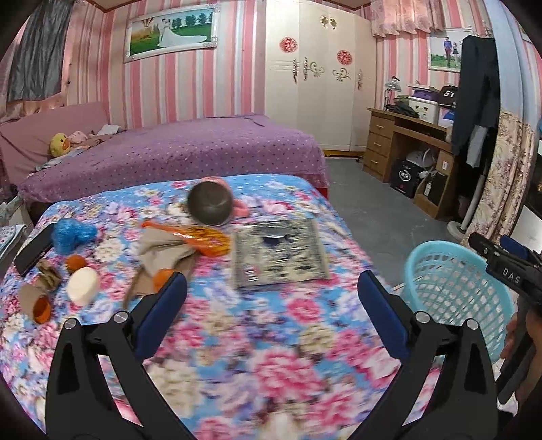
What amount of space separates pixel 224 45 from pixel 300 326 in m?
3.106

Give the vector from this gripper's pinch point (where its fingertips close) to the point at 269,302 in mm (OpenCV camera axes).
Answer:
(-1, 58, 82)

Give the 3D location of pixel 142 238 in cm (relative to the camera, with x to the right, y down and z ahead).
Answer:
(-17.5, 3.1, 24.6)

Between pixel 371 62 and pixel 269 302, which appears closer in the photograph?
pixel 269 302

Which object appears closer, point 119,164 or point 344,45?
point 119,164

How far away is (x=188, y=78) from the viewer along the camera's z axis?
2.192m

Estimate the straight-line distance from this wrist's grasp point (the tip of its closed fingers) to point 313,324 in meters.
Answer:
0.101

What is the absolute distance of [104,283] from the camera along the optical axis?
20.7 centimetres

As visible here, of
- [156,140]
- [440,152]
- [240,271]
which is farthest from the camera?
[440,152]

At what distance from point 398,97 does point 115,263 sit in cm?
271.4

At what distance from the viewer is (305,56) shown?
6.203ft

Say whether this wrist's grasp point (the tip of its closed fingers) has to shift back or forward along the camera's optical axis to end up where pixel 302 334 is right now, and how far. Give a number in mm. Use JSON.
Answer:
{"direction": "forward", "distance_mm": 46}

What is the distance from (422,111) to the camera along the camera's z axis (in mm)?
1484

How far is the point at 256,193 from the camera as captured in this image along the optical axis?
413 millimetres

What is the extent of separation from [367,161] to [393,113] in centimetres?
68.1

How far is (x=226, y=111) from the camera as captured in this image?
2.576 metres

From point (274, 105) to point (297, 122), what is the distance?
1.169 ft

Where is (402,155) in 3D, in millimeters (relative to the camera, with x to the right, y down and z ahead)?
(1339, -613, 1771)

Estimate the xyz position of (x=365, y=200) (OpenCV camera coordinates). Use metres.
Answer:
(0.763, -0.121, 1.565)

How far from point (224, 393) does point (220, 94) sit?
2.985 meters

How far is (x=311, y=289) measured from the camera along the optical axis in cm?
22.8

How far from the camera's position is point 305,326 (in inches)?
7.24

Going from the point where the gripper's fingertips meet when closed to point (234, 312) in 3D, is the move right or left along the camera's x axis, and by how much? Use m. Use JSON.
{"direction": "left", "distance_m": 0.037}

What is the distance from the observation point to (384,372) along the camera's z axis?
5.22 inches

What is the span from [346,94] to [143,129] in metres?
2.414

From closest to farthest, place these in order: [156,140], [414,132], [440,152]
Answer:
[156,140]
[440,152]
[414,132]

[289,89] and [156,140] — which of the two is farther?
[289,89]
